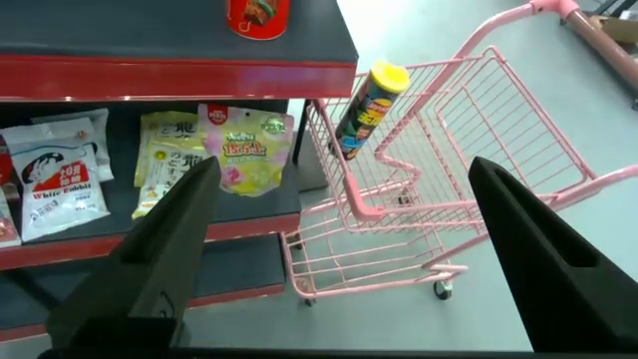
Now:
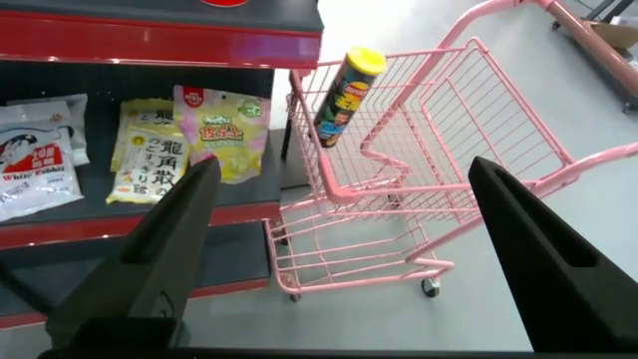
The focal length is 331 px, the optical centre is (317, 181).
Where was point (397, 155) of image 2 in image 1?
[407, 156]
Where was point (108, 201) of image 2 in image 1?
[133, 217]
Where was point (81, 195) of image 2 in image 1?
[107, 212]
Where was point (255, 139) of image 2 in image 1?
[277, 154]
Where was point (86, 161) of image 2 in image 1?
[110, 176]
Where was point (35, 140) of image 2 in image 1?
[61, 157]
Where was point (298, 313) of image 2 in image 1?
[312, 317]
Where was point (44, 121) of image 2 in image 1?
[69, 138]
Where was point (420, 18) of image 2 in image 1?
[426, 16]
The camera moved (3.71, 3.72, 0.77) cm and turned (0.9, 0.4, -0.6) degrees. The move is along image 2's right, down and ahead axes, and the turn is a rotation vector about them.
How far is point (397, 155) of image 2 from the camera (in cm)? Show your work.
In image 1: (407, 156)
Lens distortion: small
Corrected for the turn = (407, 156) rotated by (-0.9, -0.4, 0.6) degrees = (405, 162)
Shift in x = 405 − 397 = 8 px, too small to triangulate
Depth by eye ≈ 153.1 cm
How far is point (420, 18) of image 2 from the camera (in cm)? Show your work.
In image 1: (426, 16)
Lens distortion: small
Corrected for the turn = (426, 16) rotated by (-0.9, -0.4, 0.6) degrees = (424, 24)
Shift in y = 24 − 18 = 6 px, too small to triangulate
Depth by eye ≈ 235.1 cm
